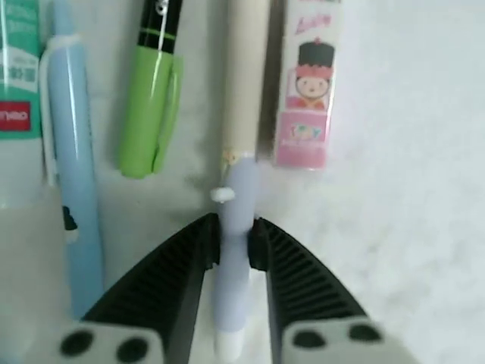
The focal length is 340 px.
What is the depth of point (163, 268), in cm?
10.7
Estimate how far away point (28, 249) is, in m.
0.164
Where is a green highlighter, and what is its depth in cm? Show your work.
Location: (154, 96)
Edges: (130, 85), (180, 92)
Span in the image = √((180 − 130)² + (92 − 85)²) = 50 px
Physical span ≈ 2.0 cm
Depth = focal length × physical span / span in the image = 340 × 2.0 / 50 = 13.6 cm
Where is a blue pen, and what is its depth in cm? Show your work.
Location: (64, 98)
Edges: (45, 161), (91, 156)
Span in the image = √((91 − 45)² + (161 − 156)²) = 46 px
Physical span ≈ 2.0 cm
Depth = focal length × physical span / span in the image = 340 × 2.0 / 46 = 14.8 cm
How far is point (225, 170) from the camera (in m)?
0.143
